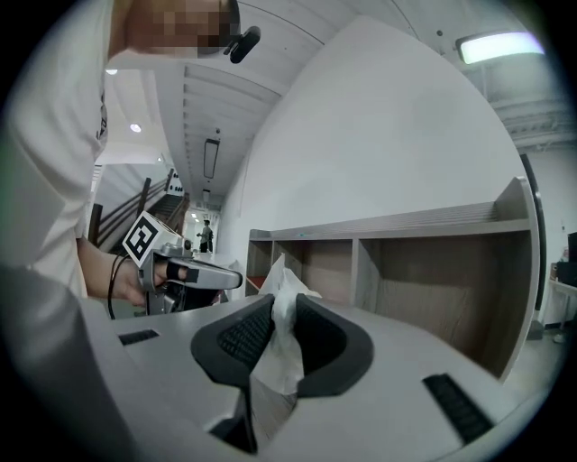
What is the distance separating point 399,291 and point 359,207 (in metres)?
0.238

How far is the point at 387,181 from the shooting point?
11.58 inches

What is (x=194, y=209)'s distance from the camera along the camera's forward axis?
4.615 m

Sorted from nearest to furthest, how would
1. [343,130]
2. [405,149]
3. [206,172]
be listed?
[405,149]
[343,130]
[206,172]

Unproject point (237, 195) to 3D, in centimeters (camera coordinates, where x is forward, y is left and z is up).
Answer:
(210.9, 84.7, 53.1)

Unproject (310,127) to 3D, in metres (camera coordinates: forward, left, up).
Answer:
(0.612, -0.111, 0.523)

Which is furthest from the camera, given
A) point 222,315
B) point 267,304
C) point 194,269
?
point 194,269

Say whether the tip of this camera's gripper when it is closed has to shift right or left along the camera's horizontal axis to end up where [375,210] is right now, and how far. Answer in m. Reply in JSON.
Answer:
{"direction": "right", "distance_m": 0.230}

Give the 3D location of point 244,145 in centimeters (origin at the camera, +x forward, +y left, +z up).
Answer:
(208.9, 77.4, 142.6)

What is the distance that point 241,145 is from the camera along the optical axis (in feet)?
6.837

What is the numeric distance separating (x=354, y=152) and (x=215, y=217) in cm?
510.3

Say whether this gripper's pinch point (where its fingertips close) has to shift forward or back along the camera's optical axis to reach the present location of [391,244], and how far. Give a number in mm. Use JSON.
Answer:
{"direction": "forward", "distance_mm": 155}

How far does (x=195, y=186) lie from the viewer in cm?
357.6

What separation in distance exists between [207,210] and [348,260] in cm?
541.6

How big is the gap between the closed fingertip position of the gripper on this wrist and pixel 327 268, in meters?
0.352

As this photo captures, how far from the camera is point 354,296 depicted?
201mm

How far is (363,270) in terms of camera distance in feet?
0.718

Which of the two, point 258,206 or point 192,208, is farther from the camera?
point 192,208

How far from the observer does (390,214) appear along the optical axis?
282mm

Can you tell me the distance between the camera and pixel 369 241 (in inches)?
9.10

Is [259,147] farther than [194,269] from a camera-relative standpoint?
Yes

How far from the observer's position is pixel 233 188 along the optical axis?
273.2cm

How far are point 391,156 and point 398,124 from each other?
0.336ft

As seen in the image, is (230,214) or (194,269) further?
(230,214)

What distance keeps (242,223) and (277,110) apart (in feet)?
4.230

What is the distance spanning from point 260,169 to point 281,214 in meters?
0.746

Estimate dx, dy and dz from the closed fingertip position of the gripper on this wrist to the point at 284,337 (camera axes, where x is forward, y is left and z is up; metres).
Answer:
(-0.016, -0.003, -0.034)
